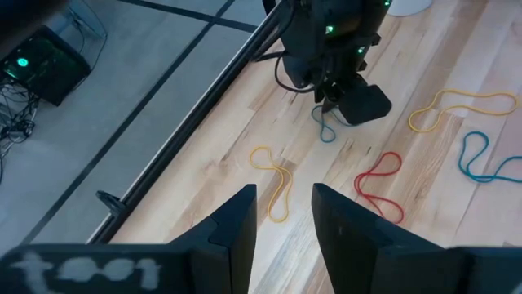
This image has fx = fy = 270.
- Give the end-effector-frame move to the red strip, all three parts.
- 141 millimetres right / 134 millimetres down / 230 millimetres forward
